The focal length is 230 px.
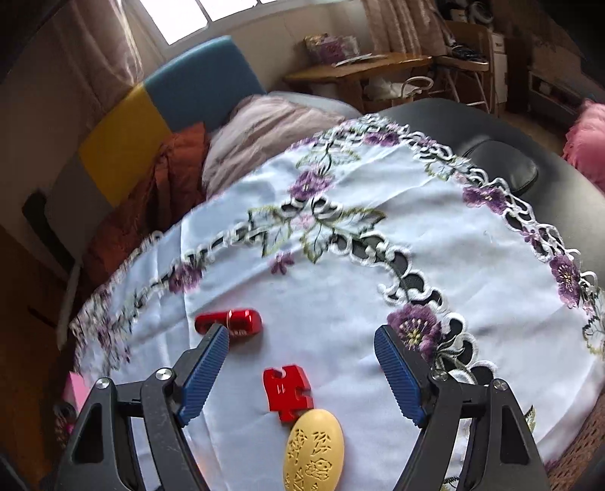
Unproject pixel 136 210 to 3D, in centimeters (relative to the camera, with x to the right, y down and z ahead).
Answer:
(-48.9, -16.1, 55.2)

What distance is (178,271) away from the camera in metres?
0.300

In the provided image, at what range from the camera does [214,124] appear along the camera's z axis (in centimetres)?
69.7

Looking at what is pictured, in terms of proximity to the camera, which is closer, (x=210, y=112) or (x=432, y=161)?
(x=432, y=161)

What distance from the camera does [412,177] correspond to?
0.252 m

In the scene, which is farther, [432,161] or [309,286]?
[432,161]

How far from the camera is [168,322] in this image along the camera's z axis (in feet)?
0.837

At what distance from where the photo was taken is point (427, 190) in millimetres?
232

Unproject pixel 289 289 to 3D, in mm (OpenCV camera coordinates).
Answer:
(-11, 25, 227)

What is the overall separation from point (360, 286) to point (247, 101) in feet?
2.575

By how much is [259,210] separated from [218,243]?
7.2 cm

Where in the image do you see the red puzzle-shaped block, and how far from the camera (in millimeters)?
(287, 391), 157 millimeters

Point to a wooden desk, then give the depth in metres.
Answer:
(359, 68), 0.584 metres

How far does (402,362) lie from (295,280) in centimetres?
15.9

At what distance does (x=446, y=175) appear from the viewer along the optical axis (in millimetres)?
234

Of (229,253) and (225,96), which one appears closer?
(229,253)

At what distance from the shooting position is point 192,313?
25.0 cm

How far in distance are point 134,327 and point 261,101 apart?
687 millimetres

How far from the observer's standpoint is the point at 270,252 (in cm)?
26.2
